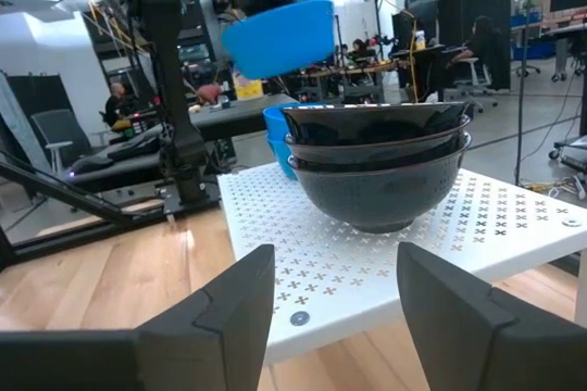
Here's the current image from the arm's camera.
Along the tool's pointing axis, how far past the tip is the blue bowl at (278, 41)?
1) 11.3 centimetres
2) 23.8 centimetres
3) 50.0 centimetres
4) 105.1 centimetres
2
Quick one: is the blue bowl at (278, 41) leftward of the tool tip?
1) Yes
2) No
1
